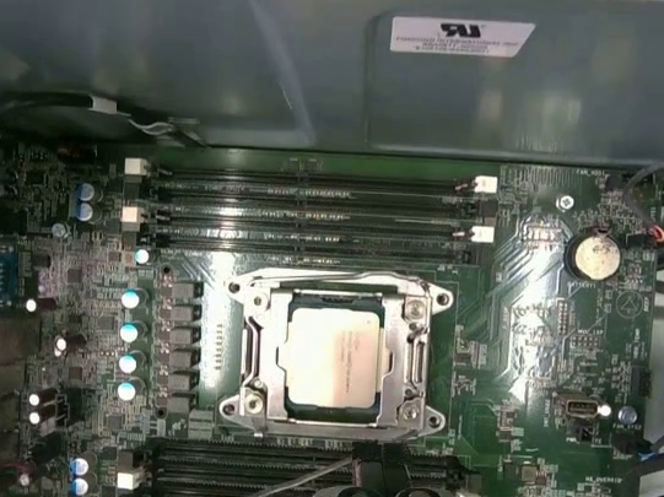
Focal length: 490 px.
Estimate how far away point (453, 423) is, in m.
0.224
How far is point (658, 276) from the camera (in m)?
0.235
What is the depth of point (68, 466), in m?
0.227
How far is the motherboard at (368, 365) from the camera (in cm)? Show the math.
Physical span ≈ 28.5 cm
Endpoints: (23, 351), (649, 377)
Apparent span = √((649 - 23)² + (377 - 351)²) = 627 px
Depth = focal length × physical span / apparent span = 490 × 28.5 / 627 = 22.3 cm
